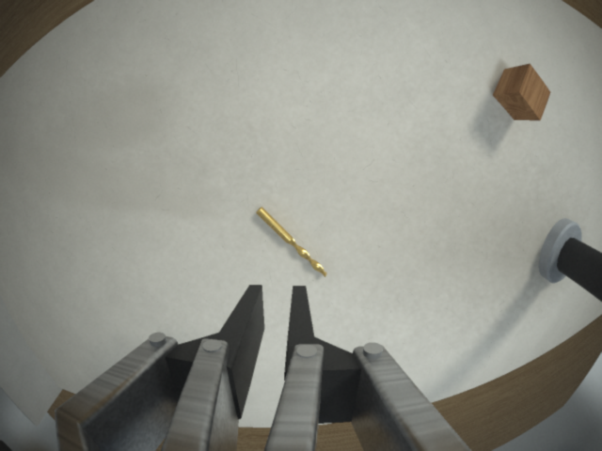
Prompt: Move the jaws to point at the cube: how far each way?
Response: 19.7 cm right, 13.6 cm up

Prompt: How far in front of the end effector tip, along its axis, is the spot at pixel (254, 114)?
Response: 10.9 cm

Prompt: If we only count the gripper's forward direction, how far is the cube from the fingertips?
Response: 7.1 cm

Prompt: To center the spot at pixel (254, 114) on the gripper's axis, what sideways and vertical motion is required?
Response: 2.9 cm left, 10.3 cm up

